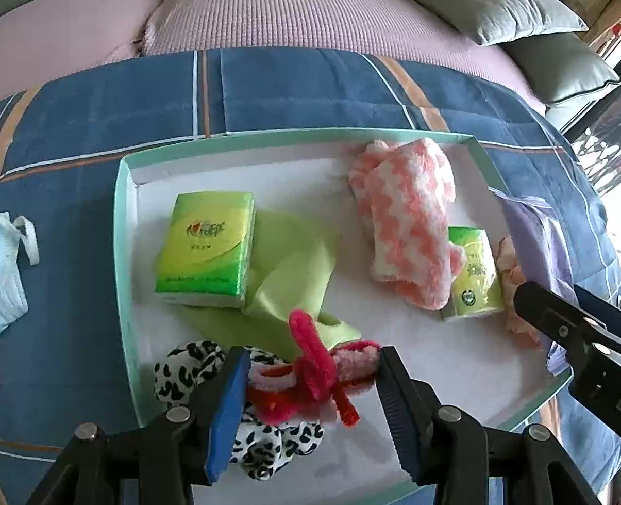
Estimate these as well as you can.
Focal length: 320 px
the pink-and-white fluffy cloth at (409, 224) depth (from camera) (inches) = 6.2
nearest to cam (the green cloth at (296, 270)|the small green tissue pack at (474, 275)) = green cloth
true distance the pink-and-white fluffy cloth at (409, 224) to the spot at pixel (165, 160) (inches) = 6.1
the leopard-print scrunchie at (270, 440) distance from viewpoint (inches) = 4.7
camera range to the spot at pixel (151, 252) (inches) = 6.9
more distant of the spot at pixel (138, 379) / the spot at pixel (130, 99) = spot at pixel (130, 99)
